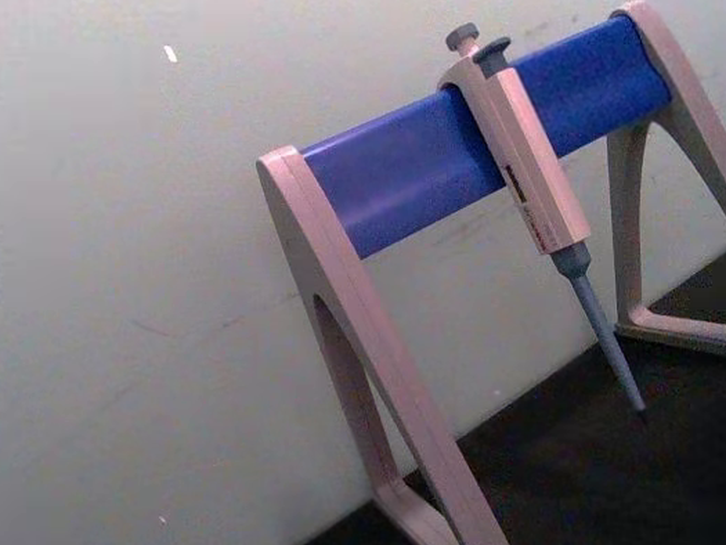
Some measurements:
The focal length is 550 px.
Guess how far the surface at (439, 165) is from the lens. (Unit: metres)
0.33
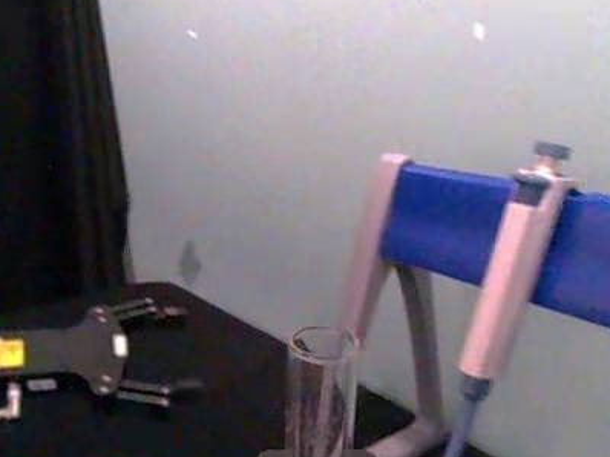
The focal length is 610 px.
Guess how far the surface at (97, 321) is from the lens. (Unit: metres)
0.45
